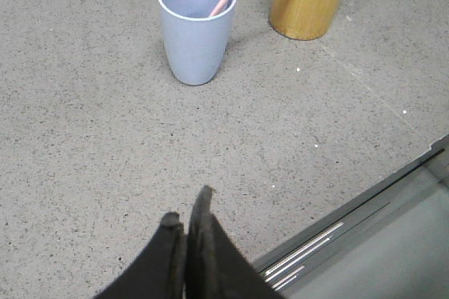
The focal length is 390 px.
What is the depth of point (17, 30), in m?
0.509
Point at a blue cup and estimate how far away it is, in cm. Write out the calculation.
Pixel: (195, 37)
Opposite edges: (162, 31), (229, 31)
Size in the image = 229 - 162 = 67 px
Actual size ~ 6.8 cm
Depth = focal length * actual size / size in the image = 390 * 6.8 / 67 = 39.6 cm
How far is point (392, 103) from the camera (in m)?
0.454
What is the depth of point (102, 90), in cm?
45.7
